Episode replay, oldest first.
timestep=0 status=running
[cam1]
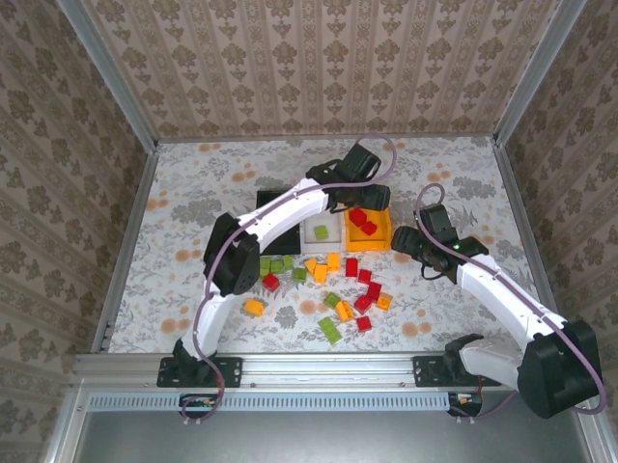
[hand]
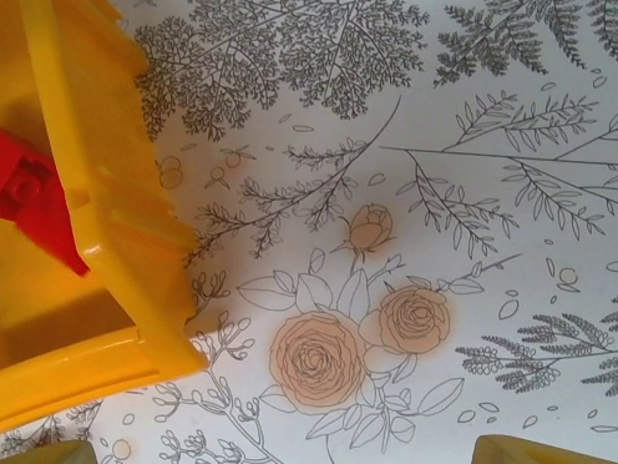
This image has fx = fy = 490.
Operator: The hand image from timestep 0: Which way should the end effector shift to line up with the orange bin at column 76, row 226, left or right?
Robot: left
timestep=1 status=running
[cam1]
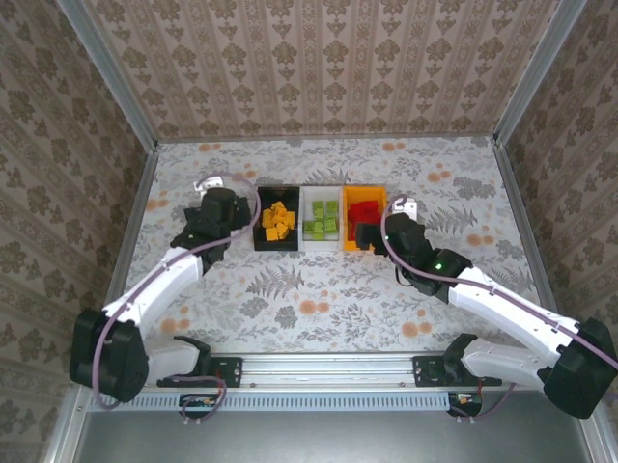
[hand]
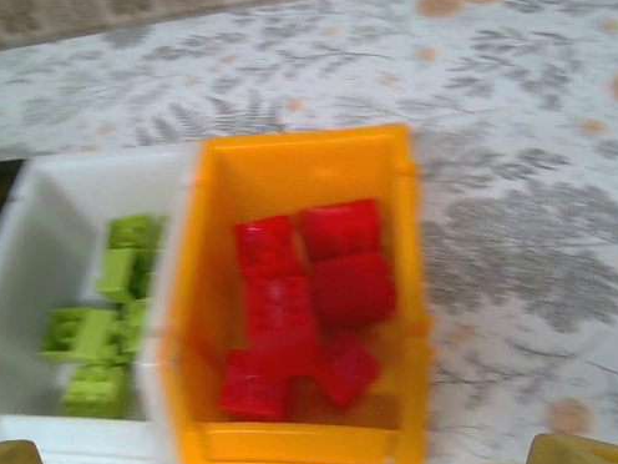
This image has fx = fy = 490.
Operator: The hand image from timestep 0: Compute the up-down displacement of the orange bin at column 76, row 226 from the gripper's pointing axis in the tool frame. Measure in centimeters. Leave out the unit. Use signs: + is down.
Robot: -2.5
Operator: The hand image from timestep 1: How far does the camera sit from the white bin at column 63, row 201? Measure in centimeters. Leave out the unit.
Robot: 32.7
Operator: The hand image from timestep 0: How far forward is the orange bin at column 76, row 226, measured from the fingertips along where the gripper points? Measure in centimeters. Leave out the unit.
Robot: 6.4
